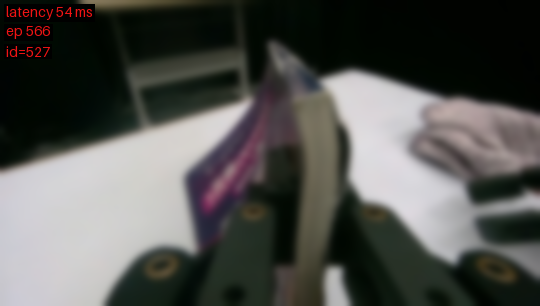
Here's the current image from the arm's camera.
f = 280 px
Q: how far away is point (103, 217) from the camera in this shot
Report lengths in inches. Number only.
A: 10.9
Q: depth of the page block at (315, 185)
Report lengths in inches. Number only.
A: 2.5
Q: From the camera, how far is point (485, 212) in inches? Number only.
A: 10.8
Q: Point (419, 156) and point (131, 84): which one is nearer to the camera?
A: point (419, 156)
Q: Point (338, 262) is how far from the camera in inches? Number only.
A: 3.1
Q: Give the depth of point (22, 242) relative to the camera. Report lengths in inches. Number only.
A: 10.0
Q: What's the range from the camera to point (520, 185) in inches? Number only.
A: 9.6
